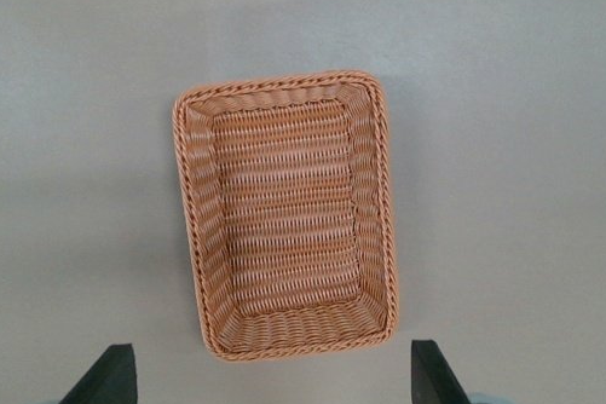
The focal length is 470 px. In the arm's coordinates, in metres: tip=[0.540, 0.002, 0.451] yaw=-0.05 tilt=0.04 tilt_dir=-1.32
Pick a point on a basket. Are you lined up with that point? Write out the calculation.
Basket: at (282, 156)
Where the gripper would land: (289, 174)
Error right in the picture ≈ -0.009 m
Error up in the picture ≈ 0.024 m
Picture right, in the arm's axes = (cos(yaw), sin(yaw)) = (cos(-0.05), sin(-0.05)) = (0.999, -0.050)
Picture up, in the arm's axes = (-sin(yaw), cos(yaw)) = (0.050, 0.999)
Move = error right × picture right + error up × picture up = -0.009 × (0.999, -0.050) + 0.024 × (0.050, 0.999) = (-0.008, 0.024) m
Goal = tip + move = (0.540, 0.002) + (-0.008, 0.024) = (0.532, 0.026) m
Length of the move = √((-0.008)² + 0.024²) = 0.025 m
Lined up (within 0.02 m)? 0.025 ≥ 0.02, so no
